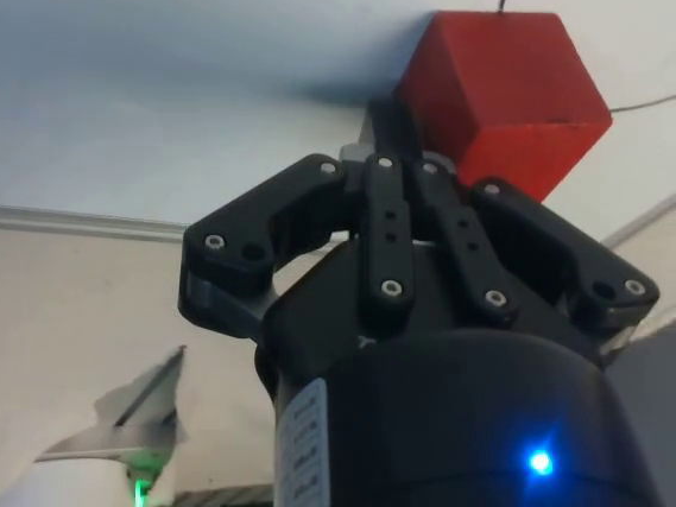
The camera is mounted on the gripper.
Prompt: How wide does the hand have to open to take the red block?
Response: approx. 6.7 centimetres

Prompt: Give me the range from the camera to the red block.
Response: approx. 21.3 centimetres

